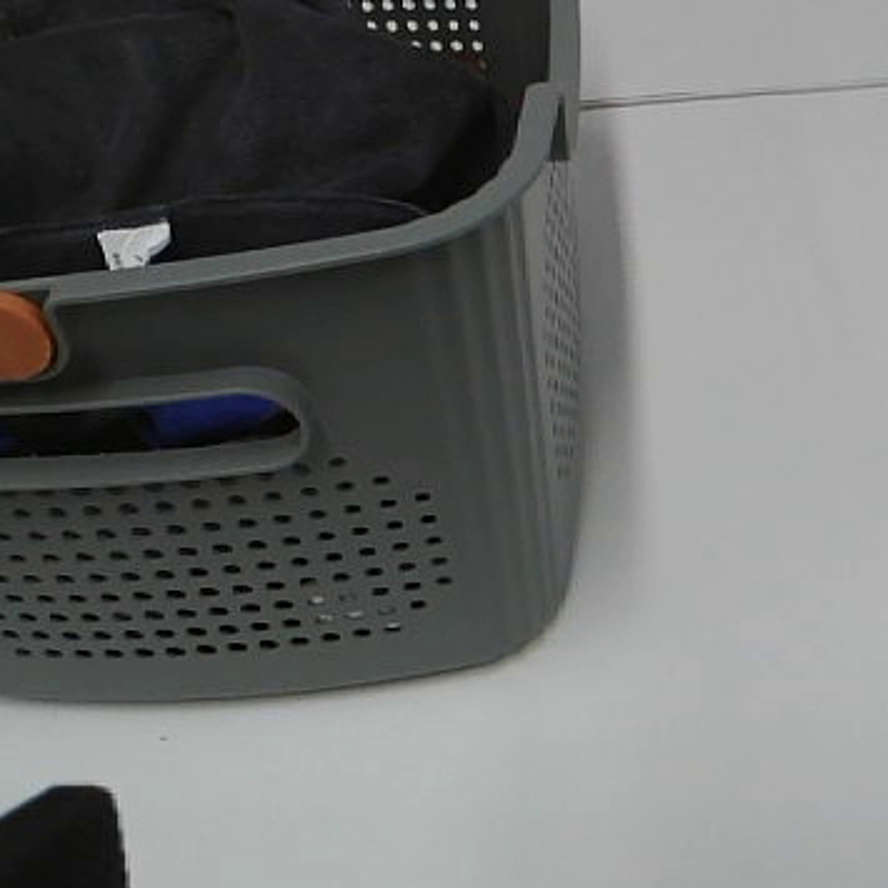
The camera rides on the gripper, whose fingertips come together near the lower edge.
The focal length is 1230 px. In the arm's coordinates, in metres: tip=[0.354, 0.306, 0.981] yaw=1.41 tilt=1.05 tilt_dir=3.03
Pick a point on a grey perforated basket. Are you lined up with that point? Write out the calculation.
Grey perforated basket: at (248, 564)
Going straight down, the gripper lands: below the image
Error right in the image ≈ -0.121 m
Error up in the image ≈ 0.182 m
Image right, in the arm's axes = (cos(yaw), sin(yaw)) = (cos(1.41), sin(1.41)) = (0.160, 0.987)
Image up, in the arm's axes = (-sin(yaw), cos(yaw)) = (-0.987, 0.160)
Move = error right × image right + error up × image up = -0.121 × (0.160, 0.987) + 0.182 × (-0.987, 0.160) = (-0.199, -0.090) m
New position = tip + move = (0.354, 0.306) + (-0.199, -0.090) = (0.155, 0.216) m
Length of the move = √((-0.199)² + (-0.090)²) = 0.218 m
Lined up (within 0.02 m)? 0.218 ≥ 0.02, so no
